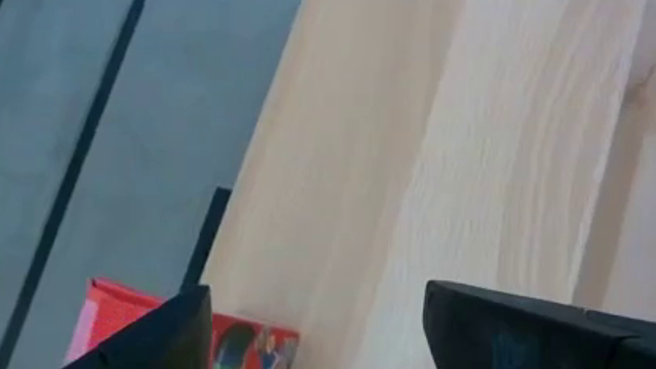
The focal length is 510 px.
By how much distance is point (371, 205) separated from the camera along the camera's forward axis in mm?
295

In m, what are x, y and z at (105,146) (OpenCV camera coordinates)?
(-0.791, -0.137, 1.754)

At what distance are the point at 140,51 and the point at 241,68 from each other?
46.2cm

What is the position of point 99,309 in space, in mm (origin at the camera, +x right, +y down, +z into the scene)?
(-85, 46, 179)

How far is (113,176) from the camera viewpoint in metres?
1.695

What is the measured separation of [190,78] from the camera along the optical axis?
172.4cm

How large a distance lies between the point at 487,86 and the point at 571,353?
248 mm

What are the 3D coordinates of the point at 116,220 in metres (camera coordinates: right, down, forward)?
(-0.701, 0.119, 1.625)

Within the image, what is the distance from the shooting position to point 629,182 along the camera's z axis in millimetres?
397

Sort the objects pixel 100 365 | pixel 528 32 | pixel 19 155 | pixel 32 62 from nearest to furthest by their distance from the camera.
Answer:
pixel 100 365 < pixel 528 32 < pixel 19 155 < pixel 32 62

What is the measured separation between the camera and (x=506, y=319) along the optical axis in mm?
83

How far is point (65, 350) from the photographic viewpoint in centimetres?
151.7

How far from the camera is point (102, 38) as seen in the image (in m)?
1.945

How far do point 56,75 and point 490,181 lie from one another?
210.4 cm

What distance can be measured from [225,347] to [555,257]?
161 mm

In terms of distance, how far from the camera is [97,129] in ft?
5.880

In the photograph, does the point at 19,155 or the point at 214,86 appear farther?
the point at 19,155

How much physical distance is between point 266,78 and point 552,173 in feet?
4.665

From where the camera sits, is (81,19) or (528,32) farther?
(81,19)

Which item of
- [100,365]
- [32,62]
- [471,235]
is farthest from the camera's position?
[32,62]

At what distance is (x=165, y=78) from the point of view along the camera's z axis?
69.42 inches

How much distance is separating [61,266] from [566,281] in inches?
68.31

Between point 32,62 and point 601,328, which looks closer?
point 601,328
